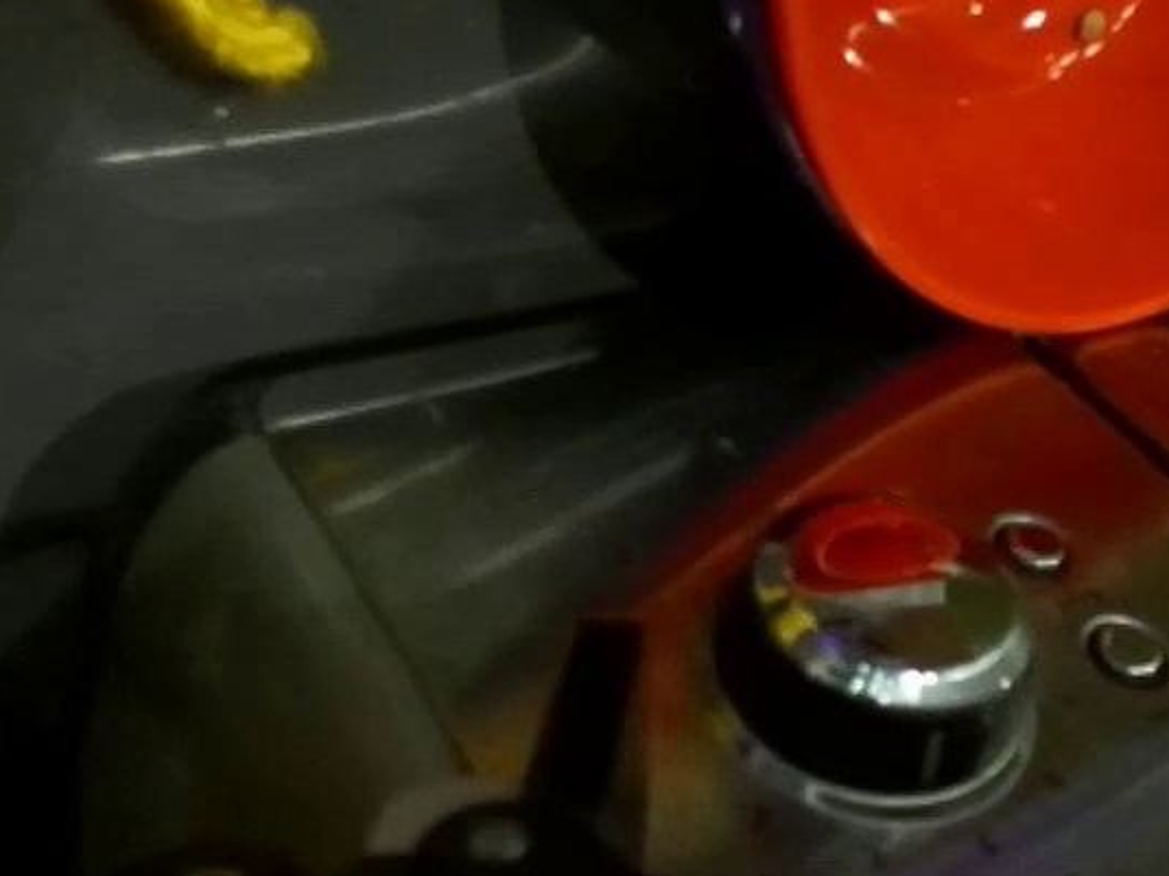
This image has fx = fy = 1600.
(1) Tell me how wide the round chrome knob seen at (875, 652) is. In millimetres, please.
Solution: Best guess: 34 mm.
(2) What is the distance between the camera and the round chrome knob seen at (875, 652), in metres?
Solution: Roughly 0.16 m from the viewpoint.
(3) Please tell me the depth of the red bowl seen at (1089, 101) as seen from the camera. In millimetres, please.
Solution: Roughly 257 mm from the viewpoint.
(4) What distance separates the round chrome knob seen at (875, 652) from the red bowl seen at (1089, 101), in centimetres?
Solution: I'd say 13 cm.
